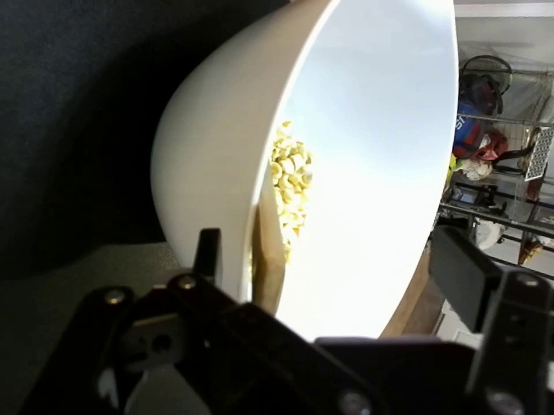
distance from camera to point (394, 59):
34.4 centimeters.
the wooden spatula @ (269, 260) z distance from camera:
13.6 centimeters.
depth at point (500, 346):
8.7 centimeters.
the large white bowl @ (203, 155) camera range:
21.3 centimeters.
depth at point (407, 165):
39.8 centimeters.
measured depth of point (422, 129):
38.0 centimeters.
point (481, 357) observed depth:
8.2 centimeters.
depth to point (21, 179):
25.0 centimeters.
